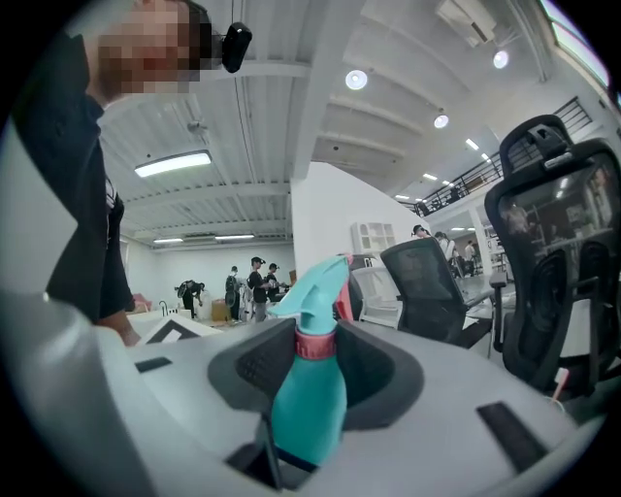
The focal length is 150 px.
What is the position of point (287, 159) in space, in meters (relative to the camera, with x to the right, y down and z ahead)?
(-0.418, -1.313, 1.994)

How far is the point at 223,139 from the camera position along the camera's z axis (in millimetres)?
1396

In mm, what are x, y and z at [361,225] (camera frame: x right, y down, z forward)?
(923, -430, 2862)

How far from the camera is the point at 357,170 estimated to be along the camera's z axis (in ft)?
15.880

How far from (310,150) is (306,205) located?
0.789m

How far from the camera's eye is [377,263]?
1626 mm

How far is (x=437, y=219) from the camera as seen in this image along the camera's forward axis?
4748 mm

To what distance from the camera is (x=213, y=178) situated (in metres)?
2.045

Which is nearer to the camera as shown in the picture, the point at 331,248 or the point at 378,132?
the point at 331,248

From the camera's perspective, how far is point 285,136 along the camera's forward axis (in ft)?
5.178

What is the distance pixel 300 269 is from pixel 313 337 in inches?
74.56

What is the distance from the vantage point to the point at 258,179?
91.56 inches

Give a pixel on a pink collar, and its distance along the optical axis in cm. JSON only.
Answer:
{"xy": [314, 344], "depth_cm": 9.6}

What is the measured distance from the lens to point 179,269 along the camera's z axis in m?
3.621

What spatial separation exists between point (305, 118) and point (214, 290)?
468.9cm

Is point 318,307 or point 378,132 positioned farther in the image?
point 378,132

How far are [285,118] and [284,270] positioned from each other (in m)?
3.771

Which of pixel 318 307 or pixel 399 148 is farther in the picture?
pixel 399 148
